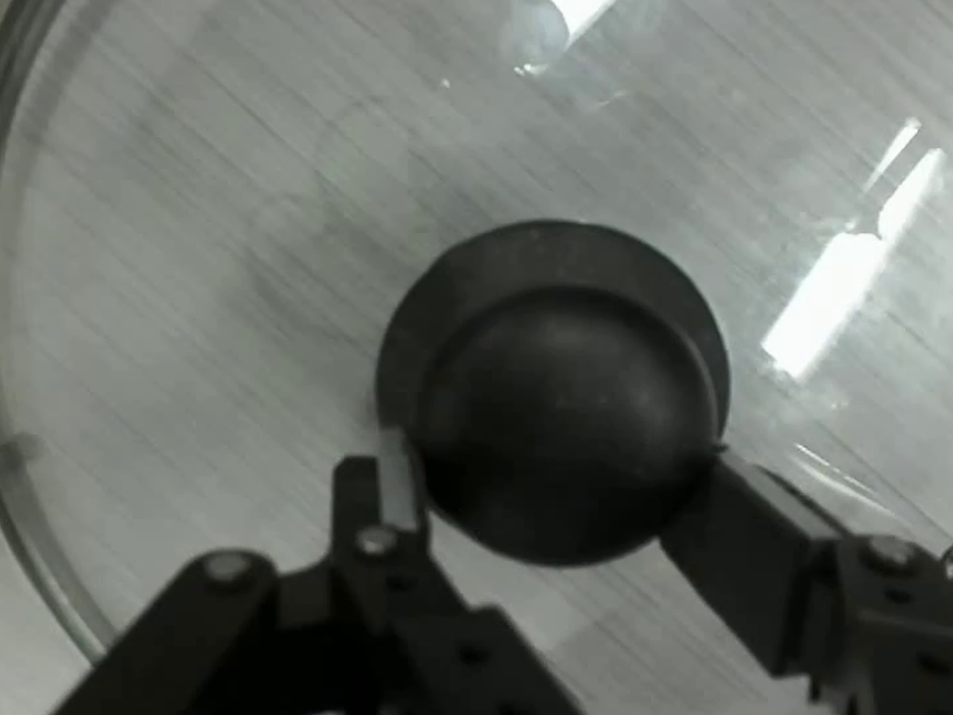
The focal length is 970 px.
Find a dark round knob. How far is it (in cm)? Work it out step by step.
Position in the image: (551, 363)
Edges: (417, 283), (691, 489)
Size in the image = √((691 − 417)² + (489 − 283)²) = 343 px
True size ≈ 5.8 cm
Depth = focal length × true size ÷ size in the image = 970 × 5.8 ÷ 343 = 16.4 cm
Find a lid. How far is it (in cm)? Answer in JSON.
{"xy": [862, 98], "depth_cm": 18.7}
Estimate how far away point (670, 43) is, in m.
0.190
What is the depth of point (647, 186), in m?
0.198
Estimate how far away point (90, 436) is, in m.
0.237
